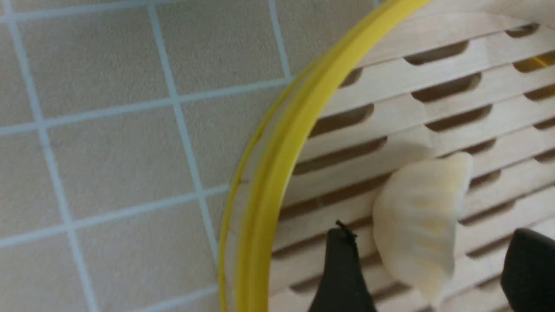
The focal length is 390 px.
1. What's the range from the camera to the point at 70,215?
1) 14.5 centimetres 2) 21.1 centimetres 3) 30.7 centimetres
1
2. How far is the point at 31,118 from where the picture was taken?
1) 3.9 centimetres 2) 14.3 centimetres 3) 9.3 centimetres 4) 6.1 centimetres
2
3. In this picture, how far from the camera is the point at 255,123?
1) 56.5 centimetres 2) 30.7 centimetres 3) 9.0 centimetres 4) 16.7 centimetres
4
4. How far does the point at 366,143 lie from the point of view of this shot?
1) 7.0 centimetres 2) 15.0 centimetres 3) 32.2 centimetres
2
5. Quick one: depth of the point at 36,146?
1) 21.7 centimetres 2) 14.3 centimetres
2
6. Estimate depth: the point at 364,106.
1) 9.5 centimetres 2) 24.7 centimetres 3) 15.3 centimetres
3
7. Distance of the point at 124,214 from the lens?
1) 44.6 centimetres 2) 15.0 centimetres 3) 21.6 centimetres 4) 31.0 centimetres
2
